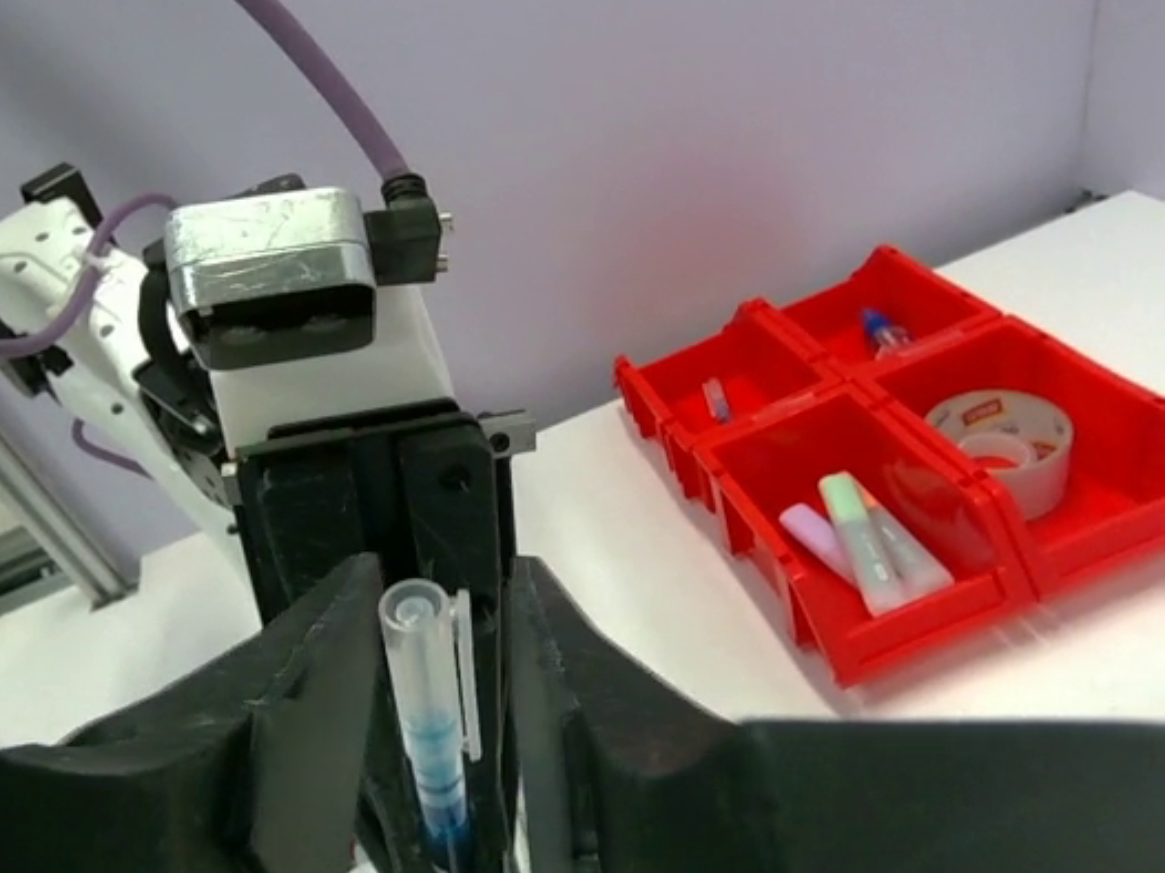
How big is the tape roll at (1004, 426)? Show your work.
Physical span ≈ 8.7 cm
Edges: (970, 392), (1064, 483)
Span in the image = √((1064 - 970)² + (483 - 392)²) = 131 px
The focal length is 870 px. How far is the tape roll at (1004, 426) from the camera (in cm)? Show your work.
Distance from the camera = focal length · physical span / span in the image = 870 · 8.7 / 131 = 57.8 cm
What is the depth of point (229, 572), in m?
0.780
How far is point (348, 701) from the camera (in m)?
0.111
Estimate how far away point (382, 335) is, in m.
0.207
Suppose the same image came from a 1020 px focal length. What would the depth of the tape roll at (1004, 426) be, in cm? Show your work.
Distance from the camera = focal length · physical span / span in the image = 1020 · 8.7 / 131 = 67.7 cm
